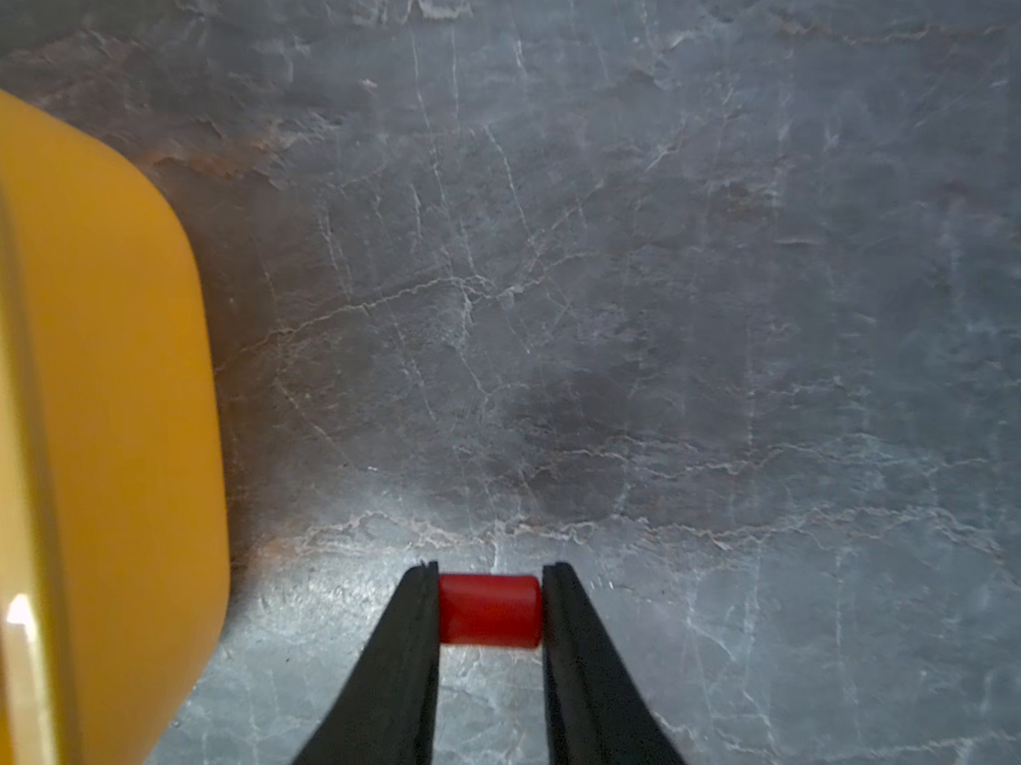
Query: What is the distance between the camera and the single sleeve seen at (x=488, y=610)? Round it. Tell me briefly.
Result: Maybe 0.08 m.
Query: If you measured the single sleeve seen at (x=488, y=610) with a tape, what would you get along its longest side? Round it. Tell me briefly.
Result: Roughly 0.02 m.
